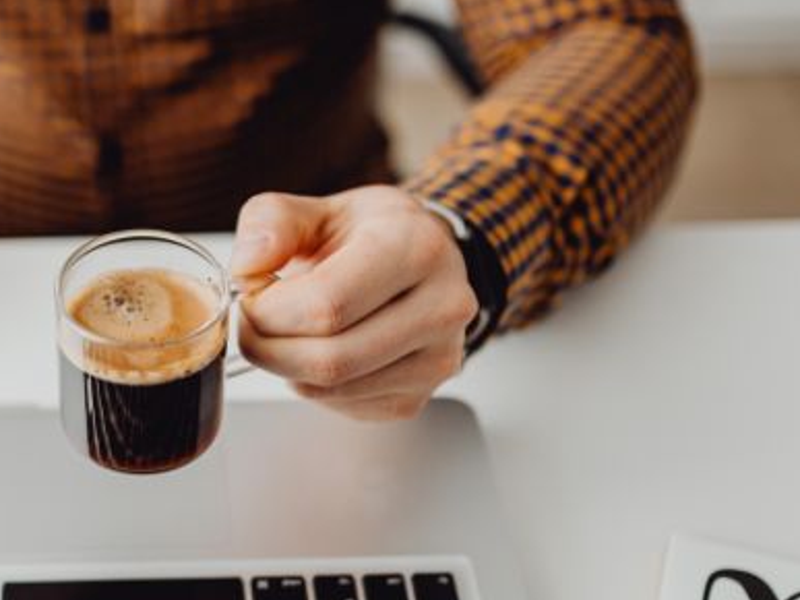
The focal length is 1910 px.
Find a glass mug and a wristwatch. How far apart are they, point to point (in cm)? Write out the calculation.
Glass mug: pixel (143, 350), depth ≈ 66.0 cm
Wristwatch: pixel (476, 274), depth ≈ 76.9 cm
Difference across the image ≈ 13.8 cm
Depth difference = 76.9 − 66.0 = 10.9 cm
Straight-line distance = √(difference across the image² + depth difference²) = √(13.8² + 10.9²) = 17.6 cm
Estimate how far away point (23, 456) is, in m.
0.771
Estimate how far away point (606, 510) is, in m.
0.751
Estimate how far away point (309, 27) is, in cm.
96.5
